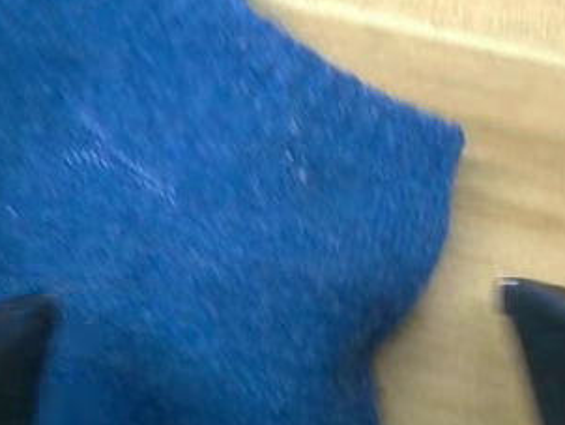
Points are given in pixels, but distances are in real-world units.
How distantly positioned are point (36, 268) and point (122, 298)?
0.63 inches

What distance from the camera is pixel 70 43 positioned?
0.445 ft

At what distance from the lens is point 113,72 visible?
0.136 metres

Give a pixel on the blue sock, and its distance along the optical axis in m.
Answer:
(180, 274), 0.114 m

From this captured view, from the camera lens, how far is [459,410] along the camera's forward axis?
119 millimetres

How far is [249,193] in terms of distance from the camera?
0.413 ft

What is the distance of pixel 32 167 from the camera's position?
122 millimetres

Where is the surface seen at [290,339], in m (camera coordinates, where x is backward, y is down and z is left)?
(-0.112, 0.020, -0.001)

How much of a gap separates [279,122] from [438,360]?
0.049 metres

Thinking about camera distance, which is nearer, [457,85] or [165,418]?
[165,418]

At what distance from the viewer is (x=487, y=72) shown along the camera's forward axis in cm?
14.8

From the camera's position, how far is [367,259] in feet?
0.401

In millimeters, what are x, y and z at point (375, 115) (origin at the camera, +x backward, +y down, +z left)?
(-135, -18, -17)

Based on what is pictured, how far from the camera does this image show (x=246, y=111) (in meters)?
0.133

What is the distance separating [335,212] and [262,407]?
3.8cm
